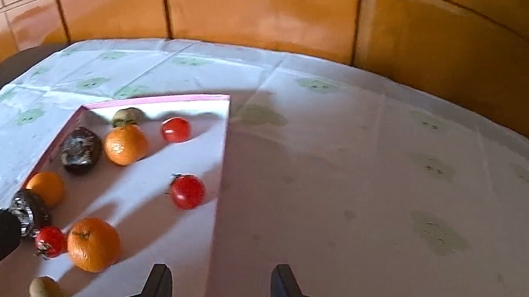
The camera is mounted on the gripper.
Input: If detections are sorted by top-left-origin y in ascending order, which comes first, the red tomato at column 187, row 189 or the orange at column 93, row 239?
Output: the red tomato
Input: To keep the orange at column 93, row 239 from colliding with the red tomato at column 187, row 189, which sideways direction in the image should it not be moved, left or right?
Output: right
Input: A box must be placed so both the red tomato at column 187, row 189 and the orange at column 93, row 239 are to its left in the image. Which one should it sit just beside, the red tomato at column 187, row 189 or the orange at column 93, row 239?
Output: the red tomato
